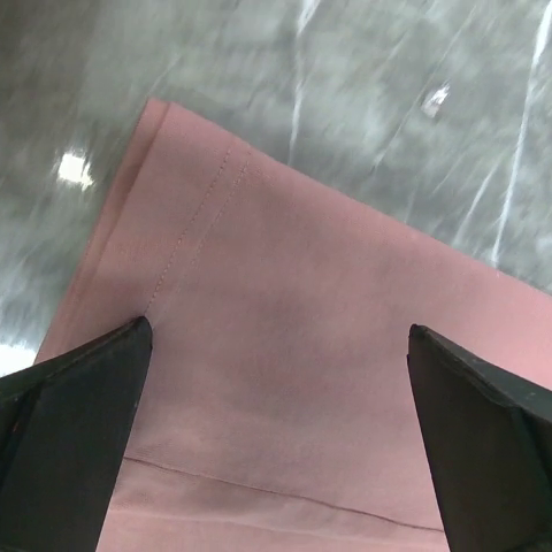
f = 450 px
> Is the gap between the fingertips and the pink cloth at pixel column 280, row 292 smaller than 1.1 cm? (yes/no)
No
